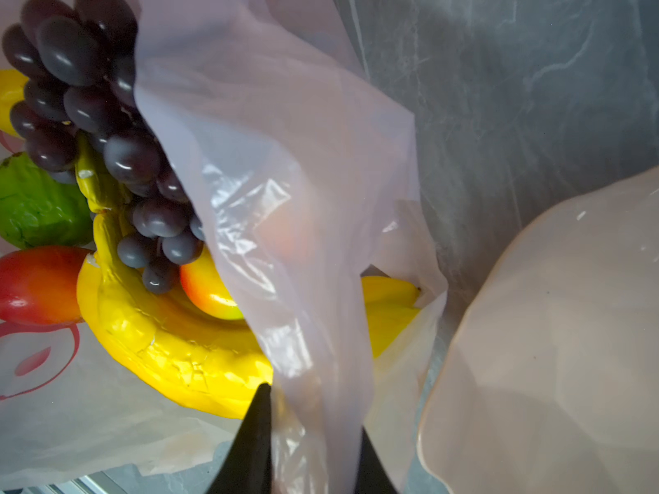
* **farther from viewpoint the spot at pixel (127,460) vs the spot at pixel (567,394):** spot at pixel (567,394)
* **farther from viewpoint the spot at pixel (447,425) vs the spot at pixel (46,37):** spot at pixel (447,425)
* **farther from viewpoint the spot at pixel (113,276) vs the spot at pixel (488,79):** spot at pixel (488,79)
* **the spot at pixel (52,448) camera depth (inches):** 5.6
